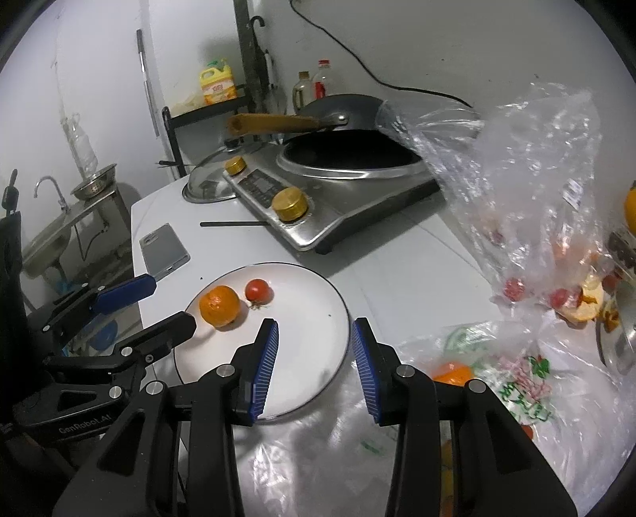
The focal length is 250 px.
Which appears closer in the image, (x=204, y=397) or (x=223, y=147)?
(x=204, y=397)

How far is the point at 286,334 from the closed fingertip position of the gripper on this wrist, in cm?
12.1

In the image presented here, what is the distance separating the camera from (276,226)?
291 millimetres

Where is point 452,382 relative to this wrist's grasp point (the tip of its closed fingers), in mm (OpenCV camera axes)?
(104, 57, 19)

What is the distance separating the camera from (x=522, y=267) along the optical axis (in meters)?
0.209

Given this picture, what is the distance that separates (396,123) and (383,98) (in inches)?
12.42

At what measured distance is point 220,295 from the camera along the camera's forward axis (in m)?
0.233

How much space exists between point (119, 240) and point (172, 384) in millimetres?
1606

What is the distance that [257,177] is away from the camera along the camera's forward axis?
1.262ft

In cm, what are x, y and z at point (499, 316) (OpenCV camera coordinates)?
(21.8, 6.6, 22.3)

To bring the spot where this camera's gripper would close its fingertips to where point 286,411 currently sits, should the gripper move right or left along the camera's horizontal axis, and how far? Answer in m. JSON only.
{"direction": "left", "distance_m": 0.021}

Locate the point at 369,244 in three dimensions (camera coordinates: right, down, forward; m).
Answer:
(0.079, -0.023, 0.341)

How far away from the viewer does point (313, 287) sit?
26.1cm

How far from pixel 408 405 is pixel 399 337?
181mm

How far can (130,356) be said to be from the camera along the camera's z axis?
0.090 m

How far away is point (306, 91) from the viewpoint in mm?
665

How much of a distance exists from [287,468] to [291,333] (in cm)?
13.5

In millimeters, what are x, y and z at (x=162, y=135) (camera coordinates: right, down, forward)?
(-848, -700, 1052)

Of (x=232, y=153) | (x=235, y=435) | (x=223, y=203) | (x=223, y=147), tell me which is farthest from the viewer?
(x=223, y=147)

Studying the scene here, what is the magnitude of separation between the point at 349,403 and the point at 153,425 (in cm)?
17.3

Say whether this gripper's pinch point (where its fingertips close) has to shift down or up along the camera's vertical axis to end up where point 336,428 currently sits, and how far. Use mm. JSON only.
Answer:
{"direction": "down", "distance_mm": 102}

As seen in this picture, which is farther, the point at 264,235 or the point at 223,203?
the point at 223,203

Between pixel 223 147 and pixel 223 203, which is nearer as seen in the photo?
pixel 223 203

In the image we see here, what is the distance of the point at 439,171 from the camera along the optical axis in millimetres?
309

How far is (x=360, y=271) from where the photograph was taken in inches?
12.02

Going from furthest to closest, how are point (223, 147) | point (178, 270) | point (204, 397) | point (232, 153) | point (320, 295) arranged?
point (223, 147), point (232, 153), point (178, 270), point (320, 295), point (204, 397)

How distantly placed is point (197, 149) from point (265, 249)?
0.993 metres
